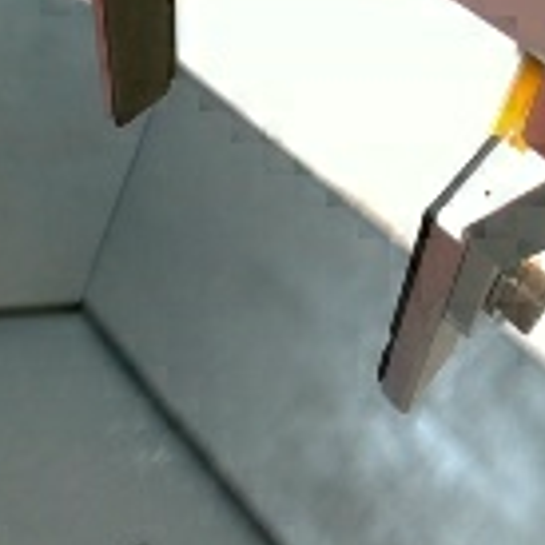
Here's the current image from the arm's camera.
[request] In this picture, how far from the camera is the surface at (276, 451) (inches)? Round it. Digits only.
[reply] 17
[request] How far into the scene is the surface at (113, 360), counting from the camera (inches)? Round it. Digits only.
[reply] 19
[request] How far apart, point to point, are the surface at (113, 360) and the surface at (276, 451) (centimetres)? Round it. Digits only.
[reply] 14
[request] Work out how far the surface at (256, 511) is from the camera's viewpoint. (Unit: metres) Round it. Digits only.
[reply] 0.41
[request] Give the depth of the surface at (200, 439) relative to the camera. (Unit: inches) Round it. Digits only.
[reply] 17
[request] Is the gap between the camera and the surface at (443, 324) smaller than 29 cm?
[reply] yes
